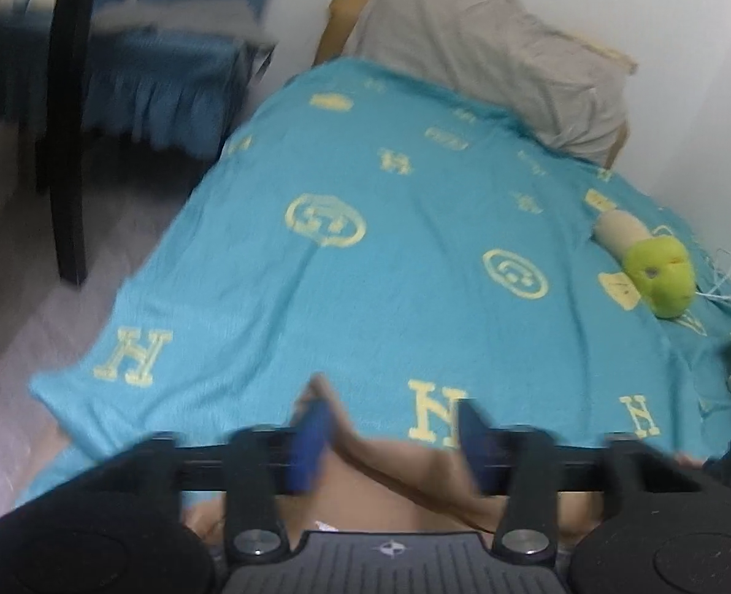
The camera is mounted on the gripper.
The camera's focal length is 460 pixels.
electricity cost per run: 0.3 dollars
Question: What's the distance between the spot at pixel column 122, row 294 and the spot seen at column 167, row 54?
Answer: 26 inches

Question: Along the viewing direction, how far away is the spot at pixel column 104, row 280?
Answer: 32 inches

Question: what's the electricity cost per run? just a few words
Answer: 0.3 dollars per run

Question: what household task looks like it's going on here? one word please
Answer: bedmaking

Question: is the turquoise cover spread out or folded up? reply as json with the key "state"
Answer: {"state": "spread out"}

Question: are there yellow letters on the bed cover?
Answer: yes, there are yellow letters on it.

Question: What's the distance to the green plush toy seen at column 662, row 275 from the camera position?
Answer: 20 inches

